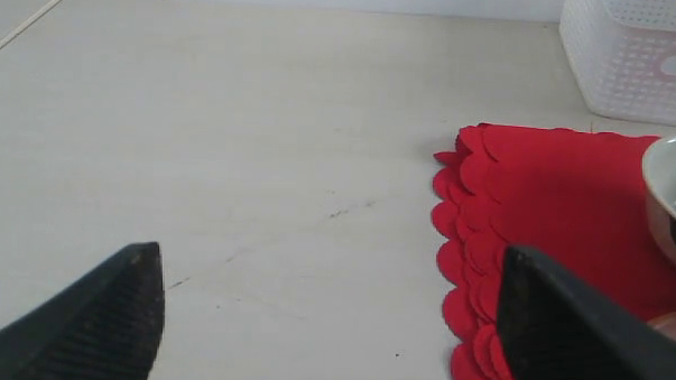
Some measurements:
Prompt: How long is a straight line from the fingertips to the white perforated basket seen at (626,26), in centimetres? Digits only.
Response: 36.9

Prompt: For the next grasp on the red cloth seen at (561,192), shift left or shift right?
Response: right

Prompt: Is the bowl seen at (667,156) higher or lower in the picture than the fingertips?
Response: higher

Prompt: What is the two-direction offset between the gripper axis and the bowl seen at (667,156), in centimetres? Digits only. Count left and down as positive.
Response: [-19.5, 5.3]

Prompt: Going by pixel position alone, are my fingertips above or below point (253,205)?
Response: below

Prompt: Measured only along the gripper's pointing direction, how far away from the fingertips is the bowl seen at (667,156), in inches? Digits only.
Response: 7.9

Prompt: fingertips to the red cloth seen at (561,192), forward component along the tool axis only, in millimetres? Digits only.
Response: 215

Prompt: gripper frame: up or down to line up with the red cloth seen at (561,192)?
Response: down

